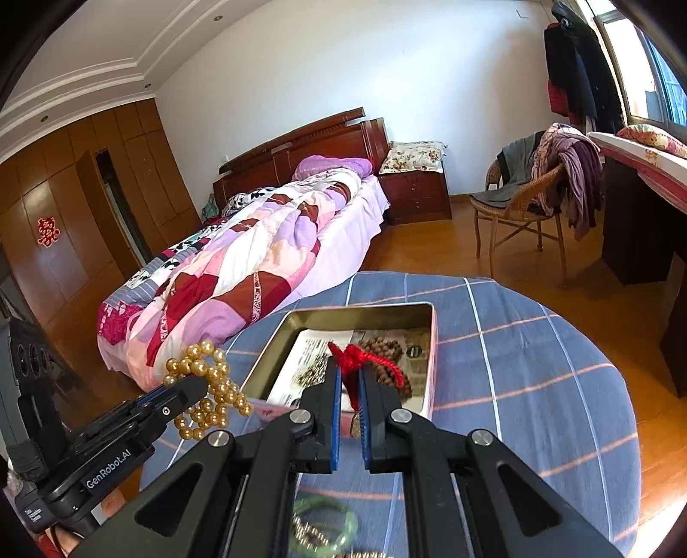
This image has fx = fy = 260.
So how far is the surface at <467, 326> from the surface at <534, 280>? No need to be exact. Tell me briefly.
Approximately 115cm.
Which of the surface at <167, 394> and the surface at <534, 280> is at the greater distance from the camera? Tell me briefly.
The surface at <534, 280> is farther.
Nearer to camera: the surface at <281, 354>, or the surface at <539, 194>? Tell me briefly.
the surface at <281, 354>
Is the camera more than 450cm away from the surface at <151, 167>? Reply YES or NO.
NO
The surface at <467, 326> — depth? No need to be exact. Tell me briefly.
The surface at <467, 326> sits about 29cm away.
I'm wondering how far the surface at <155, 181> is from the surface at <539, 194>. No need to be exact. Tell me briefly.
Estimated: 376cm.
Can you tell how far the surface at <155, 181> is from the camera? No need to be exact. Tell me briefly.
About 246cm from the camera.
